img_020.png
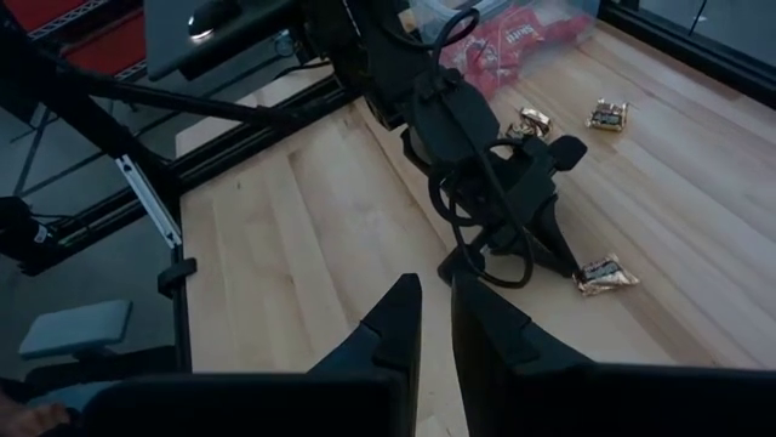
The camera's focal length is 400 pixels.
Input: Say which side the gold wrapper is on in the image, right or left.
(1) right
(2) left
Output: 1
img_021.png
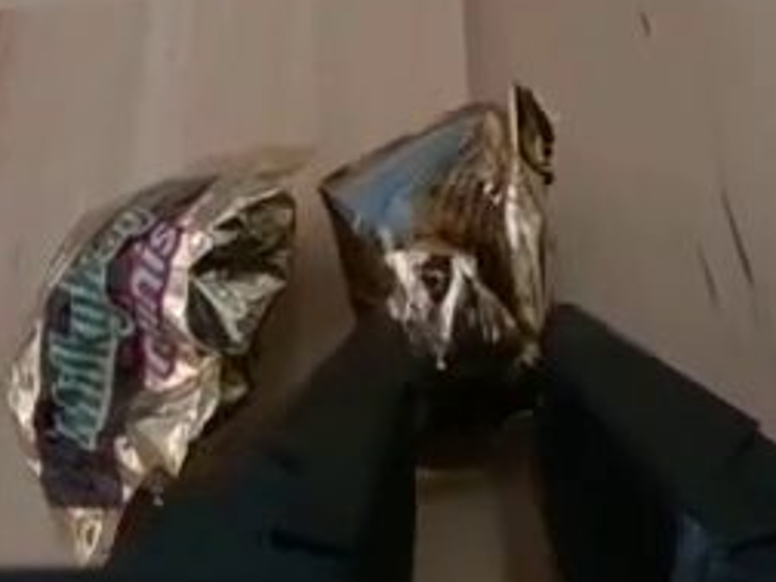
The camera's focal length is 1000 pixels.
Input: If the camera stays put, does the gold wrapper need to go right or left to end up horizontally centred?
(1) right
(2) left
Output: 1
